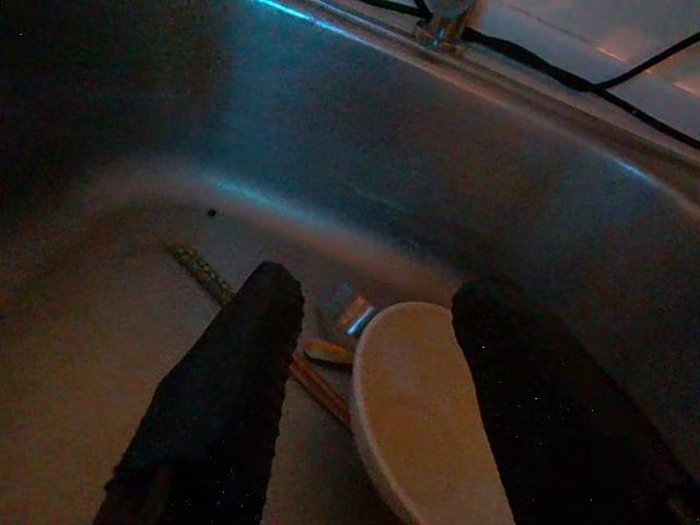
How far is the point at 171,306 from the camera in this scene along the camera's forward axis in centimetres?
28.7

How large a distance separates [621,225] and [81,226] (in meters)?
0.37

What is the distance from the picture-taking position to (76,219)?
0.30 metres

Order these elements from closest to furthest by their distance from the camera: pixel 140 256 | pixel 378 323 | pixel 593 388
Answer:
pixel 593 388
pixel 378 323
pixel 140 256

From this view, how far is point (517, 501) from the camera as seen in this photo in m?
0.07

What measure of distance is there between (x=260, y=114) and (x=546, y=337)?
0.30 m

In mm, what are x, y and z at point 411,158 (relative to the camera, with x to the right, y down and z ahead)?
(48, -73, 321)

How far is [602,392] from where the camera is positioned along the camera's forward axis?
62mm

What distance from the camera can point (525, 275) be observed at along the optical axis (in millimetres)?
341

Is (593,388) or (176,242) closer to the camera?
(593,388)

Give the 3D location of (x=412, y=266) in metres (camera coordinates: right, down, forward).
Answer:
(0.055, 0.008, 0.365)

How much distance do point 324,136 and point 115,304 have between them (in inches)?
7.27

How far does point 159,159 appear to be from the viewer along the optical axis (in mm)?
336

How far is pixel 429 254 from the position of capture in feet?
1.19

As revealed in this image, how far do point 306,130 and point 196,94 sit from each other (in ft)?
0.27

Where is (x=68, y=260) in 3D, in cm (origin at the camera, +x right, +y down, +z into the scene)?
(-18.3, 0.3, 28.7)

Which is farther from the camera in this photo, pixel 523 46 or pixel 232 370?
pixel 523 46

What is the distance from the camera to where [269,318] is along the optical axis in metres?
0.08

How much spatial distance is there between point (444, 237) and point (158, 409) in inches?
12.29

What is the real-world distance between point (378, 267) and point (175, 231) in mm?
162

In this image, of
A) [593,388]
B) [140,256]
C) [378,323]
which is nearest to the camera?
[593,388]

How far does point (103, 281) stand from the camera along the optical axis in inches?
11.24

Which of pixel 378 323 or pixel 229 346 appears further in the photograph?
pixel 378 323
